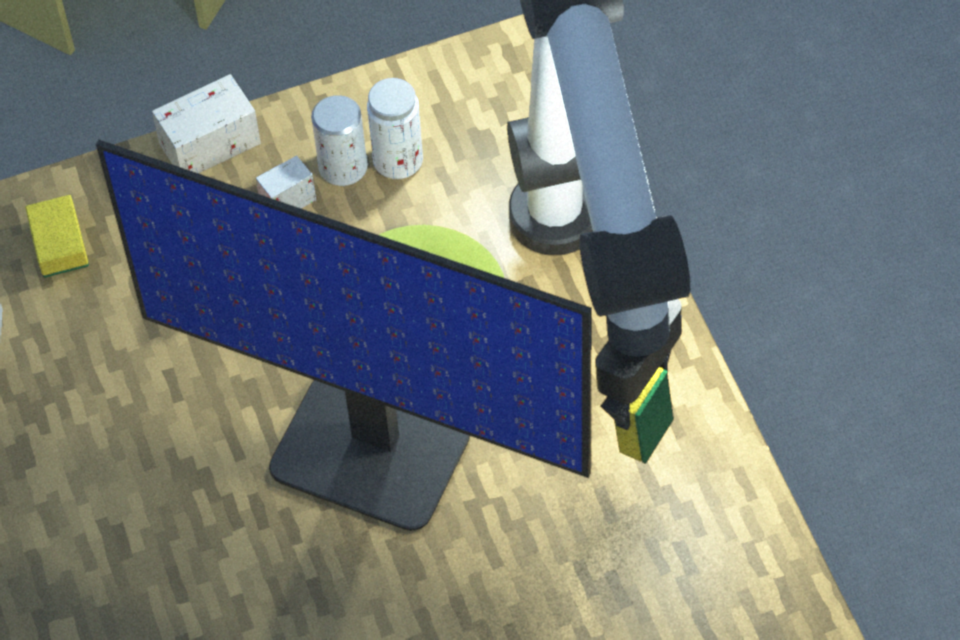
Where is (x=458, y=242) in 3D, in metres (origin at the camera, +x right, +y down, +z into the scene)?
(-0.028, -0.102, 3.450)

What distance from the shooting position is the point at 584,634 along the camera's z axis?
10.369 ft

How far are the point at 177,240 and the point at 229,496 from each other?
15.46 inches

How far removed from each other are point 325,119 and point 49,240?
39.7 centimetres

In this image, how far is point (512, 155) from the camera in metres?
3.371

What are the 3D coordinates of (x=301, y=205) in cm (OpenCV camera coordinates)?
(-23.9, -15.3, 350.1)

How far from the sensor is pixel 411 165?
3.506 metres

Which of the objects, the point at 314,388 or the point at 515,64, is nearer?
the point at 314,388

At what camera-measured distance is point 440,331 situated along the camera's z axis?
2.964 m

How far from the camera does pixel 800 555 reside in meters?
3.207

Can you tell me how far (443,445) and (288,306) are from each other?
339 mm

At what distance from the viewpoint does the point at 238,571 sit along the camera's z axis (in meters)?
3.221

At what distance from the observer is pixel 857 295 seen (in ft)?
14.186

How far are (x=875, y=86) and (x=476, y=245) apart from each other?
134.2 cm

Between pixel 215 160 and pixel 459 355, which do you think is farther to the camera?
pixel 215 160

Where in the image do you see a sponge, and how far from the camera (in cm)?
[647, 419], 306.8 cm

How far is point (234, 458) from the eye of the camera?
10.848 feet

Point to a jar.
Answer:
(394, 128)

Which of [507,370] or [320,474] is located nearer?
[507,370]
